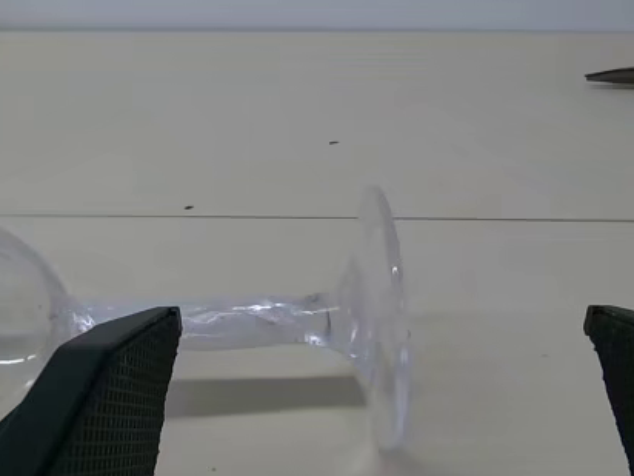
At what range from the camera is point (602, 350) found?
3.81 inches

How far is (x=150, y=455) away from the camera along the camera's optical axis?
8.4cm

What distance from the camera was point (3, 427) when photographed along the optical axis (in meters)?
0.063

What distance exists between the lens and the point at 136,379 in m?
0.080

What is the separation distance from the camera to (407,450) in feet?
0.547

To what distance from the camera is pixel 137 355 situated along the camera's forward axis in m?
0.081

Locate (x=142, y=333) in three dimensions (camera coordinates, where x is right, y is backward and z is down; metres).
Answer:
(-0.024, -0.084, 0.013)

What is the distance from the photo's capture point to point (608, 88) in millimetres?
484

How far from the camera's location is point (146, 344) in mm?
85

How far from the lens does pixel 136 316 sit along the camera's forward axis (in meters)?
0.092

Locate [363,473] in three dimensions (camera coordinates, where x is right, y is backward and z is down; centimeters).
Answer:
(1.3, -16.0, 6.3)

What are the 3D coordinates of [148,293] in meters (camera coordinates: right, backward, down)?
(-0.061, -0.219, 0.020)
